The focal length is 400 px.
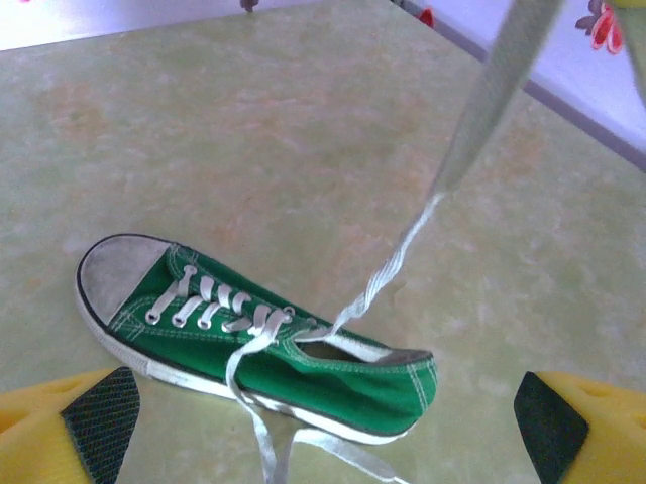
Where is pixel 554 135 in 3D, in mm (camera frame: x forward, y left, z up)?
(543, -320, 147)

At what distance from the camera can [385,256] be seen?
1.203ft

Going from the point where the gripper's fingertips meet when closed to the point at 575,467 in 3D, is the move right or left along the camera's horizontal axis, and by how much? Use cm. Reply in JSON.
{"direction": "right", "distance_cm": 4.6}

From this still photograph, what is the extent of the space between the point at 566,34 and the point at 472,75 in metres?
0.141

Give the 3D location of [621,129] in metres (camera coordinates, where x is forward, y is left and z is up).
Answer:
(0.575, -0.437, 0.164)

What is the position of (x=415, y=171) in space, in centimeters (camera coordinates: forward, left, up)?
(44.5, -10.4, 7.8)

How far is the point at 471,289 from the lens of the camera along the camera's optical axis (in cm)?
36.0

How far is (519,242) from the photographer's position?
1.334 feet

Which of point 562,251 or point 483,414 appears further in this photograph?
point 562,251

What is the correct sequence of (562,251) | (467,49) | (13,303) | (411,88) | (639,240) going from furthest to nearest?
(467,49) > (411,88) > (639,240) > (562,251) > (13,303)

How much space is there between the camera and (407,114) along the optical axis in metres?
0.512

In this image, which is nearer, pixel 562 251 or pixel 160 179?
pixel 160 179

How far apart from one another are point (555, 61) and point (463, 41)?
0.165 metres

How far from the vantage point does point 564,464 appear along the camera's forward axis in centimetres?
7.6

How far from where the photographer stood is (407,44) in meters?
0.631

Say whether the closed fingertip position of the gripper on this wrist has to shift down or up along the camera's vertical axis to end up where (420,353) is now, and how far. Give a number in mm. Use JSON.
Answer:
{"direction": "down", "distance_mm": 38}

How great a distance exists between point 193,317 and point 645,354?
38.5 centimetres

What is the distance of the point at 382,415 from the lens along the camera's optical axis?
0.820ft

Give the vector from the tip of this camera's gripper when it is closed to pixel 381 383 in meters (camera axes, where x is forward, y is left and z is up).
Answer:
(0.157, -0.036, -0.061)

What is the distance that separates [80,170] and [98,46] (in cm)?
22.0

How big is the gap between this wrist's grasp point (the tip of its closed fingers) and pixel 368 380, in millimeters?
173

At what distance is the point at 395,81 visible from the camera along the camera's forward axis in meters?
0.557

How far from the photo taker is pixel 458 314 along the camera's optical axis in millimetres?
342

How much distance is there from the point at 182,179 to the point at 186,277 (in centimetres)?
14.6

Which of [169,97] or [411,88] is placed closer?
[169,97]

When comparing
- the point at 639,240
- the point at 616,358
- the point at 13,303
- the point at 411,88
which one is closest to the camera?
the point at 13,303

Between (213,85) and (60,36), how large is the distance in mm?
196
